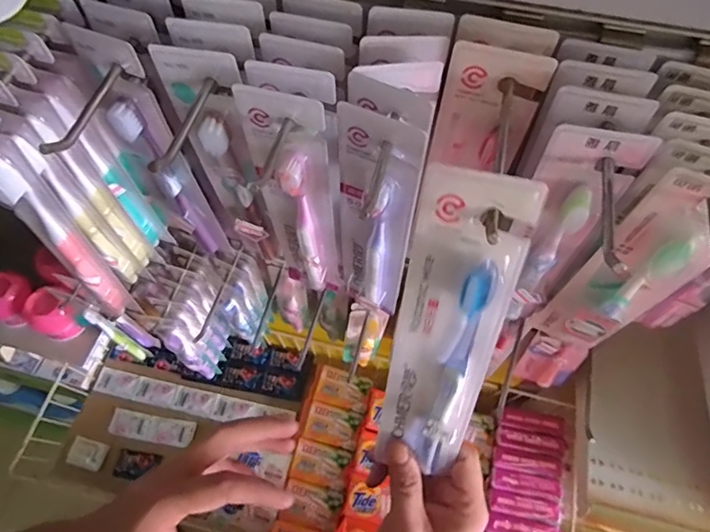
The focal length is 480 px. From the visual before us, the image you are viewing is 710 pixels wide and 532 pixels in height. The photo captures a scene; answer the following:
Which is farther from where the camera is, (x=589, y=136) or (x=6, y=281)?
(x=6, y=281)

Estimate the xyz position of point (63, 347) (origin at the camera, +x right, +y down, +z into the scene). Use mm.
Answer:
(-442, 123, 721)

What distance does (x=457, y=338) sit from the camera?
0.281 meters

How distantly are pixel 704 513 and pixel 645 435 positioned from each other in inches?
4.11

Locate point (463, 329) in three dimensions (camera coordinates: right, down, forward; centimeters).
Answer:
(6.3, 3.7, 27.6)

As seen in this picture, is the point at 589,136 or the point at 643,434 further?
the point at 643,434

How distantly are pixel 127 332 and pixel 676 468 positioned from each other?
30.53 inches

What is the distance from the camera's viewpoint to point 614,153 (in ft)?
0.830

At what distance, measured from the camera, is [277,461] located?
861 millimetres

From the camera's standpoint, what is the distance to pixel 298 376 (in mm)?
961

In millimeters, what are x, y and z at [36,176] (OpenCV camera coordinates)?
(-209, -59, 312)

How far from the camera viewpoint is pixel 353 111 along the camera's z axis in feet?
0.836

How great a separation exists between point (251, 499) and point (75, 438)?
798mm

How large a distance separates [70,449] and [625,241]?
1007 mm

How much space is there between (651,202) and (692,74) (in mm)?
85

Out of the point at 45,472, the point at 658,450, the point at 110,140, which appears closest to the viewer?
the point at 110,140

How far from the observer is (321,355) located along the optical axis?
949 mm

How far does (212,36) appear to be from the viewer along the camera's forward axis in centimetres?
28.0

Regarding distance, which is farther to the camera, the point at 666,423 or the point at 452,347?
the point at 666,423

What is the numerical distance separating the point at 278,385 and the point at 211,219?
1.952ft

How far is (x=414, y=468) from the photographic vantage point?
0.335 m

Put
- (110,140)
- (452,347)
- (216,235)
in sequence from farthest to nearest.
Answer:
1. (216,235)
2. (110,140)
3. (452,347)

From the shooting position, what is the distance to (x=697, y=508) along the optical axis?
603 millimetres
